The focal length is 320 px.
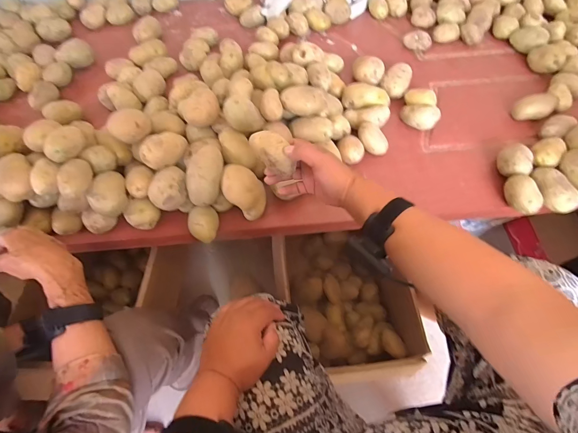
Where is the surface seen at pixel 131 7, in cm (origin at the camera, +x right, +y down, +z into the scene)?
(-42.8, -56.9, 87.0)

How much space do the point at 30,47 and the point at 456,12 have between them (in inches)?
42.44

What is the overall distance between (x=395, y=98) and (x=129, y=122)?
0.55m

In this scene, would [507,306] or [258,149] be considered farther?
[258,149]

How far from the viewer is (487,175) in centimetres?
63.2

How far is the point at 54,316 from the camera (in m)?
0.40

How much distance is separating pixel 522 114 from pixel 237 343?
726mm

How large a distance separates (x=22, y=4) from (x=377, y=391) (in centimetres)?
137.4

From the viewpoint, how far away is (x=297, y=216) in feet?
2.08

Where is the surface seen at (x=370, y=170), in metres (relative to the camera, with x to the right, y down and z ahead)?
(0.163, -0.092, 0.641)

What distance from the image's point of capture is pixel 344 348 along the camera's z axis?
2.432 ft

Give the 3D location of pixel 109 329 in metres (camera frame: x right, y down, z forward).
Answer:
(-0.244, 0.154, 0.436)

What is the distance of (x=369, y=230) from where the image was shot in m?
0.41

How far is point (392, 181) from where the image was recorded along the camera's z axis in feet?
2.07

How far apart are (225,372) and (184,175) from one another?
1.077 feet

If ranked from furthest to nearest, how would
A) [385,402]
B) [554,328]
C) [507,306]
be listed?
1. [385,402]
2. [507,306]
3. [554,328]

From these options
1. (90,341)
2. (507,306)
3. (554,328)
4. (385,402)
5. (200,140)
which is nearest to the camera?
(554,328)

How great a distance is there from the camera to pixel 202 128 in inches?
23.92

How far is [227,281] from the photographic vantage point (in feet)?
3.08

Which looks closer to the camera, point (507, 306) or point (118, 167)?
point (507, 306)

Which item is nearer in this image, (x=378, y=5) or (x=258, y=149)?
(x=258, y=149)

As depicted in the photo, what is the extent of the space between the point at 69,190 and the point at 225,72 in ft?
1.38

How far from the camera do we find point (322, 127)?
1.900ft
